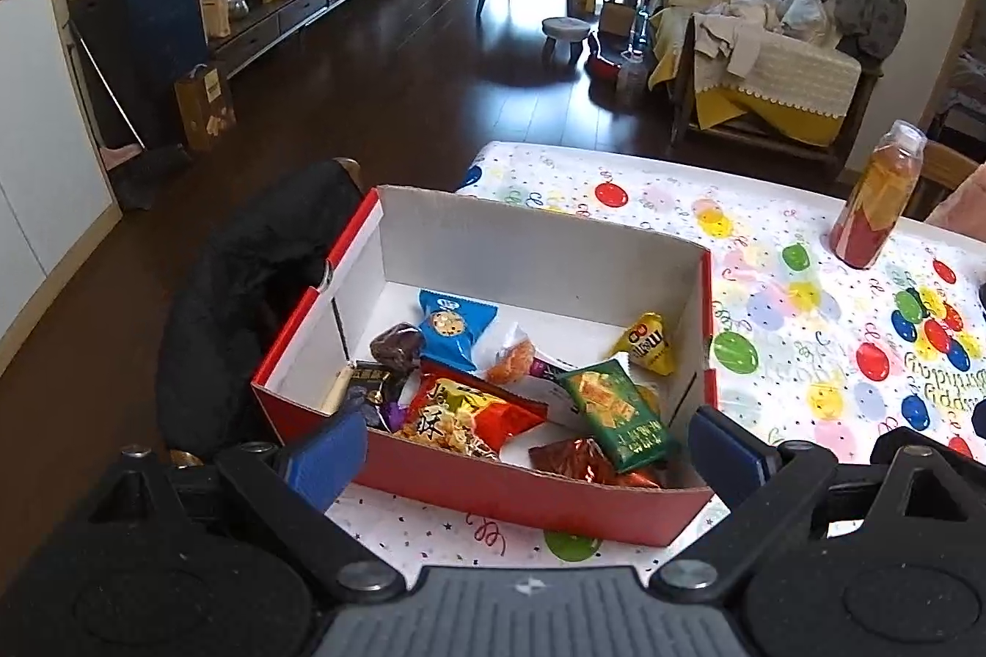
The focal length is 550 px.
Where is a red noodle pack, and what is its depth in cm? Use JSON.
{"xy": [472, 414], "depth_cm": 35.1}
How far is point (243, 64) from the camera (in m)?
2.189
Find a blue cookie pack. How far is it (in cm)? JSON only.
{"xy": [454, 326], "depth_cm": 42.6}
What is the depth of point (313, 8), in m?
2.697
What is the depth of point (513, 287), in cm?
48.5
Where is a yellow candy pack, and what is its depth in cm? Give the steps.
Location: (647, 344)
Edges: (639, 366), (663, 323)
Apparent size = sqrt((663 - 639)^2 + (366 - 323)^2) = 49 px
Actual size: about 4.1 cm
Distance from the camera = focal length * actual size / apparent size = 550 * 4.1 / 49 = 46.0 cm
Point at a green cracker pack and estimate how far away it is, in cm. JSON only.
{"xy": [618, 414], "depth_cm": 34.9}
